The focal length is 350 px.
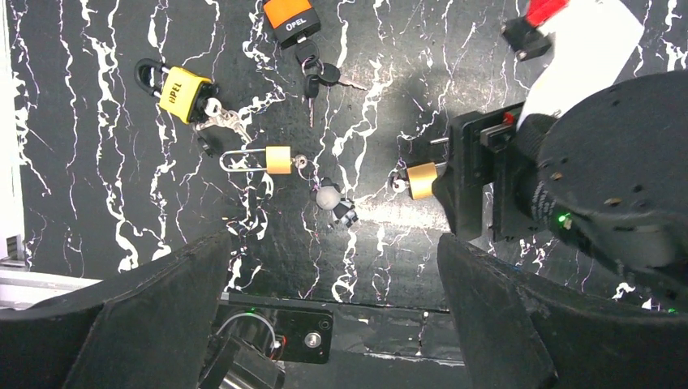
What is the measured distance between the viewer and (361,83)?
0.37 m

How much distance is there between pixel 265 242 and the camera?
407 mm

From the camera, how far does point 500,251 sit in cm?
41.2

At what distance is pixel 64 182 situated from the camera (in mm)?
392

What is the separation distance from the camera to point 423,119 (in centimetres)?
38.2

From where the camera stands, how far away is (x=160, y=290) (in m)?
0.09

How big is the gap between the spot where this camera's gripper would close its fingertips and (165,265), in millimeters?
68

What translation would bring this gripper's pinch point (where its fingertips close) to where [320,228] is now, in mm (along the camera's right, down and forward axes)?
(-17, 17, 255)

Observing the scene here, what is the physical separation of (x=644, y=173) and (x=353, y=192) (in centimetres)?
30.2

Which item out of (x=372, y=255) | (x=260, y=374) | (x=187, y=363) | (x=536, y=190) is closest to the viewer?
(x=187, y=363)

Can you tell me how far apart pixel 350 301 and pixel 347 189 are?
0.449 feet

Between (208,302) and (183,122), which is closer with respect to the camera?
(208,302)

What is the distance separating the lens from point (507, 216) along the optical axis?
0.765 ft

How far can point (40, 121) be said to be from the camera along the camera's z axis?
1.241 feet

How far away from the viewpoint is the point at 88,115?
37.7cm

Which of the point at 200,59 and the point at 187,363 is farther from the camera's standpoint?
the point at 200,59

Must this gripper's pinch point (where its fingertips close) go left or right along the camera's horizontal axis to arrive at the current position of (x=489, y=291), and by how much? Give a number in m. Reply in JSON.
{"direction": "right", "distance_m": 0.046}

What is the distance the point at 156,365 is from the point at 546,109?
221 millimetres

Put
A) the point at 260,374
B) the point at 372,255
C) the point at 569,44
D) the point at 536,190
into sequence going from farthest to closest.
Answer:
the point at 372,255 → the point at 260,374 → the point at 536,190 → the point at 569,44

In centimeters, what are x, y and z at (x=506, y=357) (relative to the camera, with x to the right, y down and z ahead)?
(4.3, 4.1, 8.9)

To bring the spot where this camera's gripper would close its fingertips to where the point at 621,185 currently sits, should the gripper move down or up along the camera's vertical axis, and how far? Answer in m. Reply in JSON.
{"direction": "up", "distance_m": 0.021}

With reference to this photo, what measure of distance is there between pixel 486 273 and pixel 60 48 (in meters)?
0.46

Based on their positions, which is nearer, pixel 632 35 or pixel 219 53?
pixel 632 35

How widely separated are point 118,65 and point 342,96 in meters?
0.24

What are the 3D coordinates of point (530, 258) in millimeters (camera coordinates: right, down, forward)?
(229, 72, 414)

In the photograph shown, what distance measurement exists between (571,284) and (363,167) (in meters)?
0.29

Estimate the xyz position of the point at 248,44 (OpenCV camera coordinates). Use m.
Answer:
(-0.093, -0.161, 0.364)
